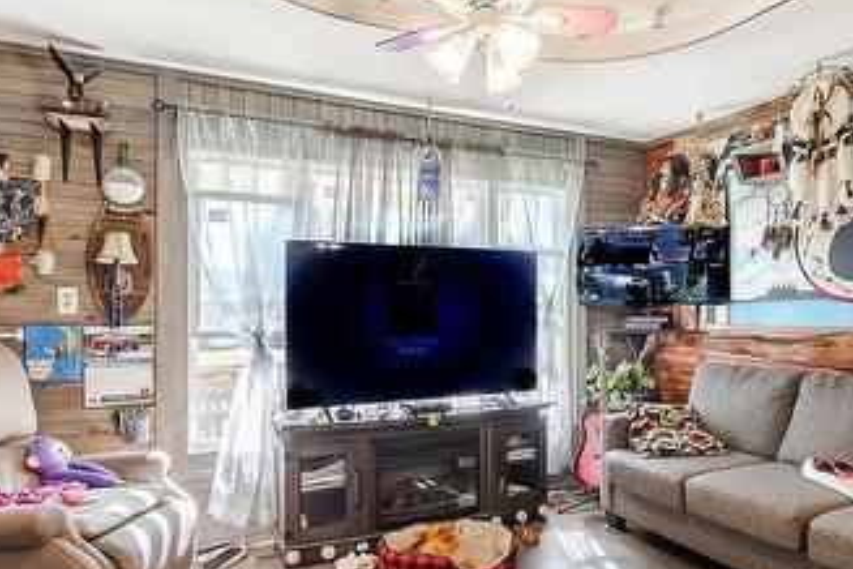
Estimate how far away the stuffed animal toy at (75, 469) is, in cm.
261.9
